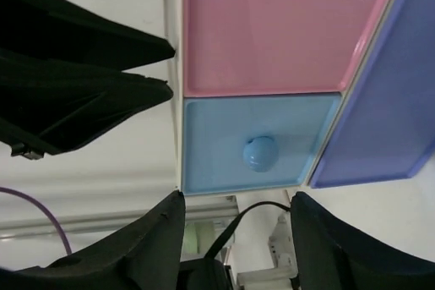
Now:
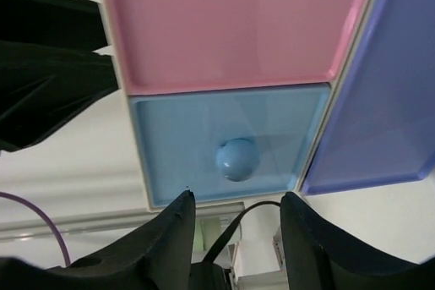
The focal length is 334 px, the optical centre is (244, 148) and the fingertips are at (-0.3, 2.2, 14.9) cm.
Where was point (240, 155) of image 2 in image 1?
[263, 150]
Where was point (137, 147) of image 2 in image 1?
[181, 141]
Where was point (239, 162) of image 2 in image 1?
[262, 156]
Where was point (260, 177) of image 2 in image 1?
[277, 170]
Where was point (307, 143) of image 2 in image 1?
[318, 141]
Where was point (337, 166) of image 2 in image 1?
[341, 162]
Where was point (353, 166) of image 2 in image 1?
[355, 163]
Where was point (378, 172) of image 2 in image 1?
[375, 170]
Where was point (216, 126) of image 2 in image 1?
[246, 125]
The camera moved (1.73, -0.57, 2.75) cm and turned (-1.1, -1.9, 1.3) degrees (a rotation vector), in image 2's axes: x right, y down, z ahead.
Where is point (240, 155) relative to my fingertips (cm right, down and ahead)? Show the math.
Same point in image 1: (263, 150)
Lens distortion: small
Without the rotation = (263, 150) rotated by (1.1, 1.9, -1.3) degrees = (274, 143)
Parallax in x = 274 − 240 = 34 px
Pixels from centre = 274 − 244 = 30 px
Depth = (focal length × move right − pixels from centre × move ahead) / parallax = (334 × 1.73 − 30 × 2.75) / 34 = (577.82 − 82.5) / 34 = 495.32 / 34 = 14.6 cm
Right of the camera = (x − centre x) × depth / focal length = (240 − 244) × 14.6 / 334 = -0.2 cm
Down from the camera = (y − centre y) × depth / focal length = (155 − 148) × 14.6 / 334 = 0.3 cm
From the fingertips = (right, down, depth) − fingertips = (-0.2, 0.3, 14.6) − (-0.3, 2.2, 14.9) = (0.1, -1.9, -0.3) cm
Is that point where the fingertips would close? maybe
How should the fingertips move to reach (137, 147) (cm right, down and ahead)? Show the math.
Same point in image 1: (181, 141)
Lens distortion: small
Without the rotation = (181, 141) rotated by (1.1, 1.9, -1.3) degrees = (192, 136)
Parallax in x = 192 − 137 = 55 px
Pixels from centre = 192 − 244 = -52 px
Depth = (focal length × move right − pixels from centre × move ahead) / parallax = (334 × 1.73 − (-52) × 2.75) / 55 = (577.82 − (-143)) / 55 = 720.82 / 55 = 13.1 cm
Right of the camera = (x − centre x) × depth / focal length = (137 − 244) × 13.1 / 334 = -4.2 cm
Down from the camera = (y − centre y) × depth / focal length = (147 − 148) × 13.1 / 334 = 0.0 cm
From the fingertips = (right, down, depth) − fingertips = (-4.2, 0.0, 13.1) − (-0.3, 2.2, 14.9) = (-3.9, -2.2, -1.8) cm
Is that point where the fingertips would close? no
